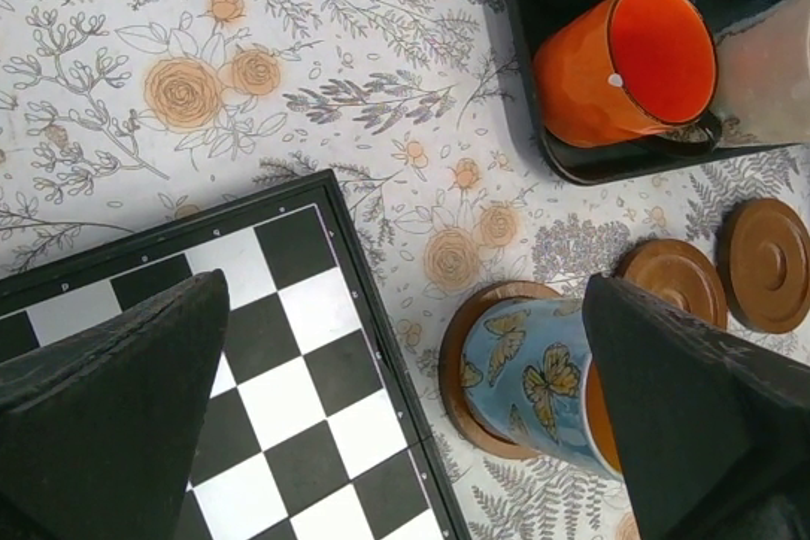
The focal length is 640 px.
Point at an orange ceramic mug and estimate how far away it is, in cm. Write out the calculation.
Location: (639, 63)
Opposite edges: (536, 75), (716, 66)
Size in pixels = √((716 − 536)² + (75 − 66)²) = 180 px
Real size ≈ 11.0 cm
Distance from the camera = focal length × real size / size in pixels = 640 × 11.0 / 180 = 39.1 cm
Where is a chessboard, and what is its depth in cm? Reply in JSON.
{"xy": [318, 488], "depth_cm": 32.6}
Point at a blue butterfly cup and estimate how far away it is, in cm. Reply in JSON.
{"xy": [530, 378], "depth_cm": 31.2}
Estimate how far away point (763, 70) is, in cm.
38.4
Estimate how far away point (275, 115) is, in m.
0.359
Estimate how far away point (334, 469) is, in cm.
33.1
